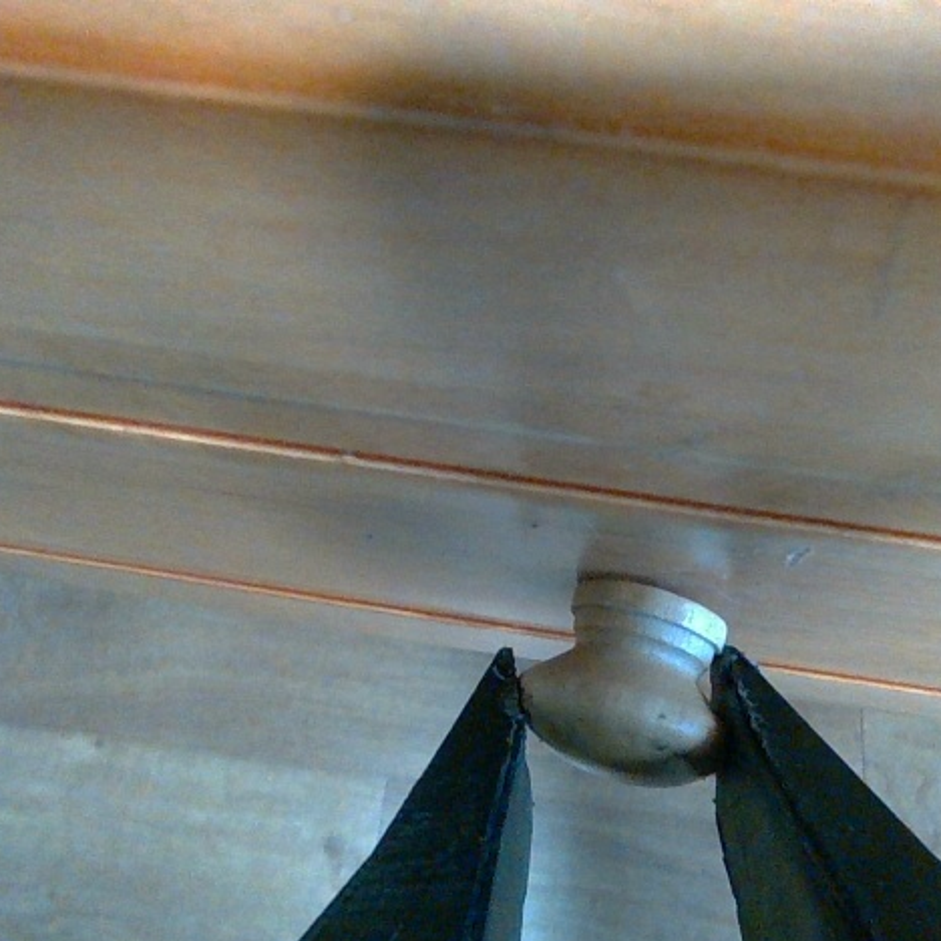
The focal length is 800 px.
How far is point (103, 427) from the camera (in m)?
0.07
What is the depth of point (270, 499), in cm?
8.3
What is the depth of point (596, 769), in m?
0.09
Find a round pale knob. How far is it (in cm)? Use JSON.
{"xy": [638, 694], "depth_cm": 8.4}
